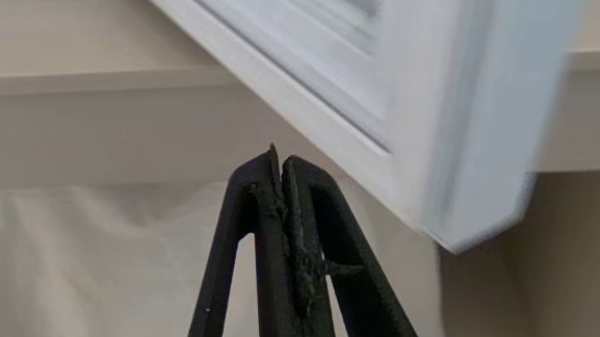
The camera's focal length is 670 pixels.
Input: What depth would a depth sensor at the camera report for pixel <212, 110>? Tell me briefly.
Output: Maybe 449 mm.
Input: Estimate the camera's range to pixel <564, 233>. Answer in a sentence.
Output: I'd say 795 mm.
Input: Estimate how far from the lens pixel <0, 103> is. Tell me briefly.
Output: Maybe 433 mm.
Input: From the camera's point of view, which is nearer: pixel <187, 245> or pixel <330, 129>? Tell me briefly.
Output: pixel <330, 129>
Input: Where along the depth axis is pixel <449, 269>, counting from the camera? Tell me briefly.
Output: About 938 mm.
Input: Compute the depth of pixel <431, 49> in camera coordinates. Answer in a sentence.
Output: The camera is 228 mm from pixel <431, 49>.
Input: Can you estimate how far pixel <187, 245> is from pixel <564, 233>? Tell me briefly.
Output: Around 425 mm.
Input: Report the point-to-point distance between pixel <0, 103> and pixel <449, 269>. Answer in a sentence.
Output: My estimate is 666 mm.
